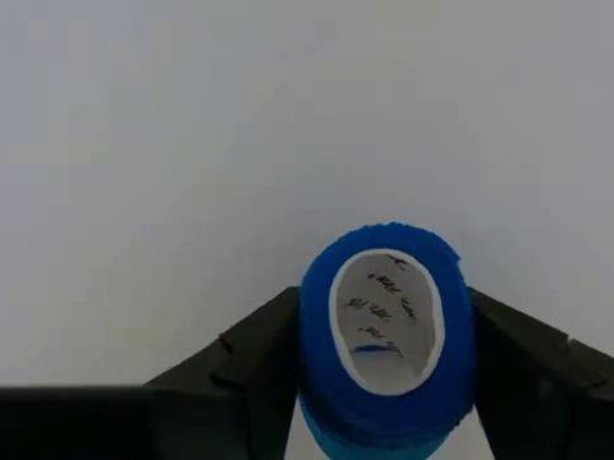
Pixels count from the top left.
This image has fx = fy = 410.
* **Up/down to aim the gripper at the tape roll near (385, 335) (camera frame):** Down
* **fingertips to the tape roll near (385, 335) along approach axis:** 0.6 centimeters
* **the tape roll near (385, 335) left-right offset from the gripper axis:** Right: 0.3 centimeters
